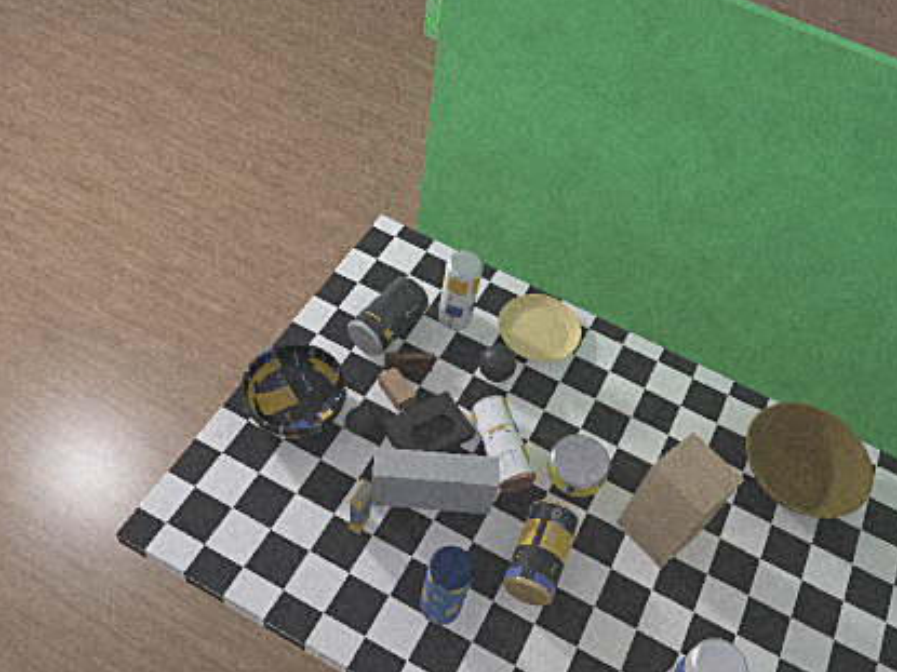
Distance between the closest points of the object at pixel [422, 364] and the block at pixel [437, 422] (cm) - 5.0 cm
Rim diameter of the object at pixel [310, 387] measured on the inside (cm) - 13.6 cm
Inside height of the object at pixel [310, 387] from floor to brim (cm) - 4.9 cm
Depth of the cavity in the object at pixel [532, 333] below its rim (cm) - 1.2 cm
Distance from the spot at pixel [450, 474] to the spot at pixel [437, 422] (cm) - 14.4 cm
